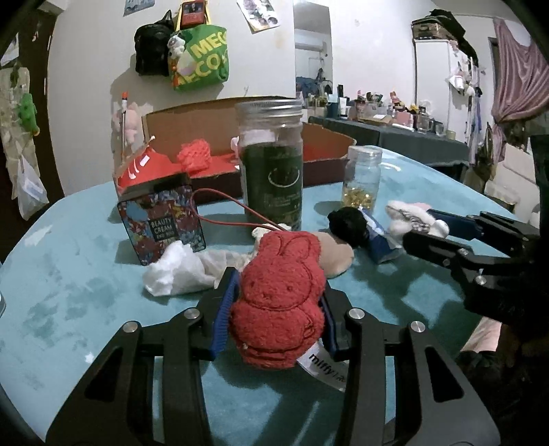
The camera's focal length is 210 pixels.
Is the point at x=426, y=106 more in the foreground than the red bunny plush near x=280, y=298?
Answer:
no
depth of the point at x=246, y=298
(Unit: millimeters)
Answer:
Its depth is about 84 mm.
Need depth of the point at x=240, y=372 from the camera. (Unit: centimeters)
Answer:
Its depth is about 9.4 cm.
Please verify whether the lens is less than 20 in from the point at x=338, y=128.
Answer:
no
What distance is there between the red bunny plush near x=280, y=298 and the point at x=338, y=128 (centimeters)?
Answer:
115.3 cm or so.
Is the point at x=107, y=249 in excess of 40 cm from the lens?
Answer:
no
